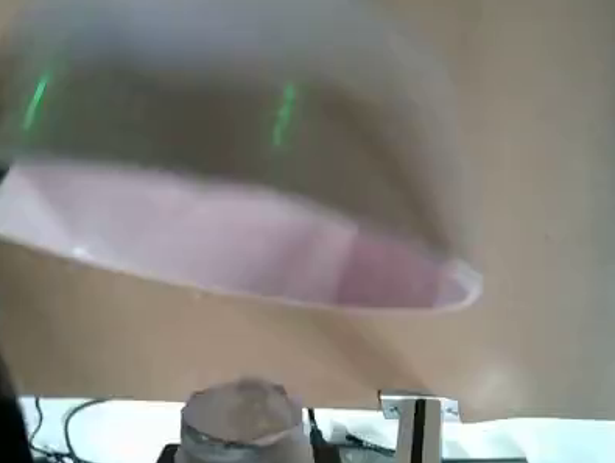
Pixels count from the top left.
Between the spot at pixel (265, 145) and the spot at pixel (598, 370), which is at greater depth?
the spot at pixel (598, 370)

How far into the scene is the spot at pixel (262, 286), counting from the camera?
19.7 cm

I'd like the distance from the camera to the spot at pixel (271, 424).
12.3 cm

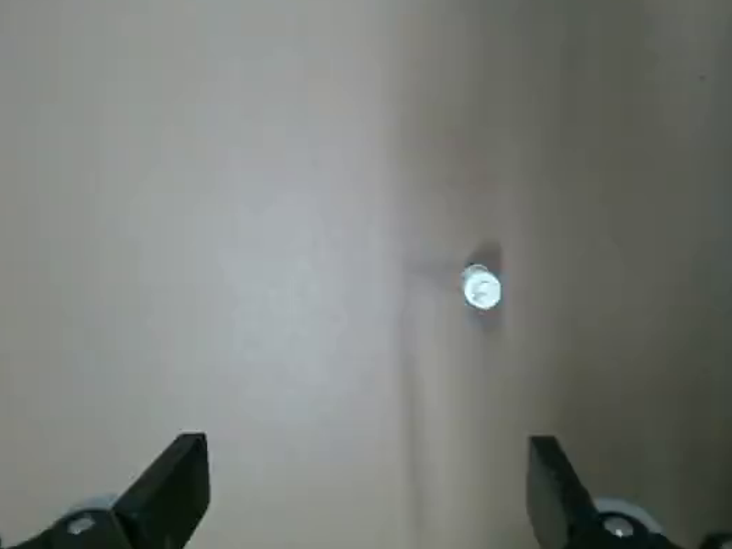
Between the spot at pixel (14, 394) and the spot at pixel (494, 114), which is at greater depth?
the spot at pixel (14, 394)

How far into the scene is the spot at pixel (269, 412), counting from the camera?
59.8 cm

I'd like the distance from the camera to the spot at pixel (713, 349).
56.0 cm

